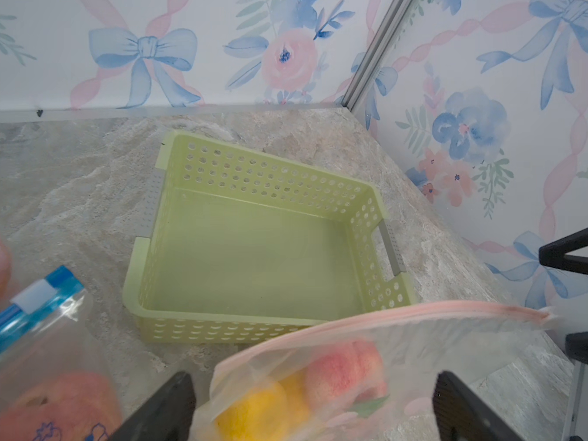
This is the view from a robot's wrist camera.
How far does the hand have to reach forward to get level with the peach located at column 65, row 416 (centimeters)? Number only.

3.3

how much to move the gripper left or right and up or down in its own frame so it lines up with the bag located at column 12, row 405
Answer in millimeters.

139 to the left, 44 down

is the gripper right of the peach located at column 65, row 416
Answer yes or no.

yes

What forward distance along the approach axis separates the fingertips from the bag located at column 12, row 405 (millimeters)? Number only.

21

